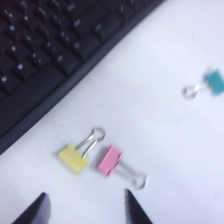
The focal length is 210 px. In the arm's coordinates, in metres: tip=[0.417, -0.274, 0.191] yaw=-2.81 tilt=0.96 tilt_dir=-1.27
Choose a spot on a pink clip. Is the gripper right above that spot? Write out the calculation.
Pink clip: pixel (109, 161)
Spot straight below the gripper: (89, 206)
Offset right in the picture: about 0.016 m
Offset up in the picture: about 0.038 m
Picture right, in the arm's axes = (cos(yaw), sin(yaw)) = (cos(-2.81), sin(-2.81)) = (-0.946, -0.326)
Picture up, in the arm's axes = (-sin(yaw), cos(yaw)) = (0.326, -0.946)
Move = offset right * picture right + offset up * picture up = 0.016 * (-0.946, -0.326) + 0.038 * (0.326, -0.946) = (-0.003, -0.041) m
Target = tip + move = (0.417, -0.274) + (-0.003, -0.041) = (0.414, -0.315) m
Length of the move = sqrt((-0.003)^2 + (-0.041)^2) = 0.041 m
Lined up (within 0.02 m)? 0.041 >= 0.02, so no
